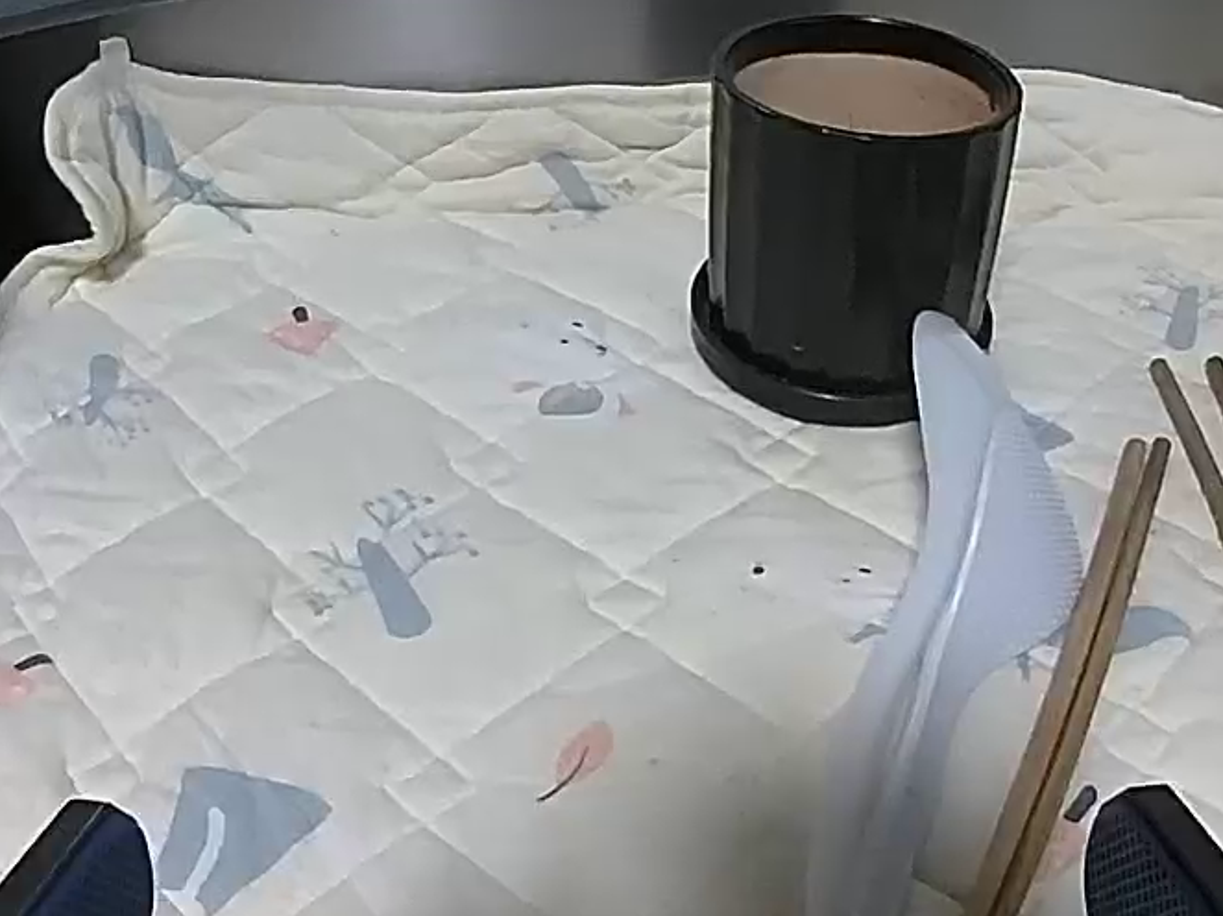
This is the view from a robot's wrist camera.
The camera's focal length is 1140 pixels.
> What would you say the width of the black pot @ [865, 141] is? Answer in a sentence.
The width across the black pot @ [865, 141] works out to 9.6 centimeters.
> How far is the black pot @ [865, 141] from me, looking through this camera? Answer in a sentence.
The camera sees the black pot @ [865, 141] at a depth of 32.0 centimeters.
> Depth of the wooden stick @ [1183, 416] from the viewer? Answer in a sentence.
From the viewpoint of this photo, the wooden stick @ [1183, 416] is 38.1 centimeters away.
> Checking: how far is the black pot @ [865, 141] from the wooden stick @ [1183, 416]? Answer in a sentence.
A straight line from the black pot @ [865, 141] to the wooden stick @ [1183, 416] would be 16.7 centimeters long.
